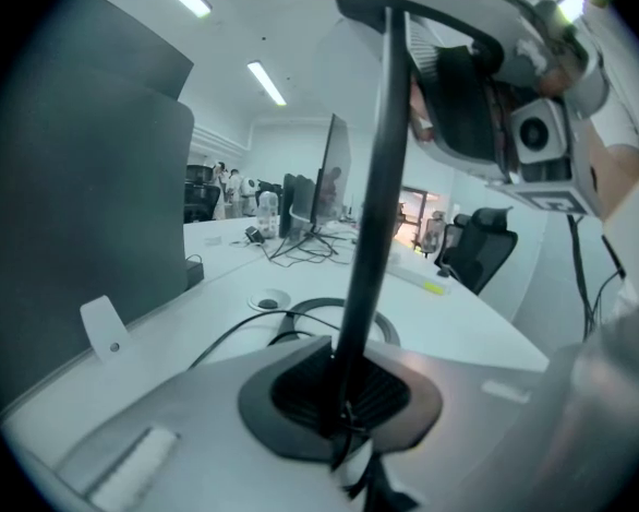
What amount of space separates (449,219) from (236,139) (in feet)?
17.73

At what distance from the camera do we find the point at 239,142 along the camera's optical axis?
3.28 meters

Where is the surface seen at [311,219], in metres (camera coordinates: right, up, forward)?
(-0.022, 0.094, 0.423)

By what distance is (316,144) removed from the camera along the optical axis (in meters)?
3.37

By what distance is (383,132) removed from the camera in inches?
2.06

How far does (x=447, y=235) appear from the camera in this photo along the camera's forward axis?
171.0 centimetres

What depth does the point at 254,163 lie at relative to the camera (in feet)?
11.94

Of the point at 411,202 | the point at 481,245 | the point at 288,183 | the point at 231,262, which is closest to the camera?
the point at 231,262

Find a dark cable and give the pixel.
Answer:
(231, 330)

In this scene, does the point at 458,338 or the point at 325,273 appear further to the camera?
the point at 325,273

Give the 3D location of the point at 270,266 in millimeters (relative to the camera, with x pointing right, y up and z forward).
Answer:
(-117, -26, 387)

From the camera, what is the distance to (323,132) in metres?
3.29

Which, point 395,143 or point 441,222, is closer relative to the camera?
point 395,143

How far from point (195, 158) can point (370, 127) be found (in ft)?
12.77

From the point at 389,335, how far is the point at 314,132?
4.32m

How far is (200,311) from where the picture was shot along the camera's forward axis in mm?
194

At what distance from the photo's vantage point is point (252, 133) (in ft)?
11.43
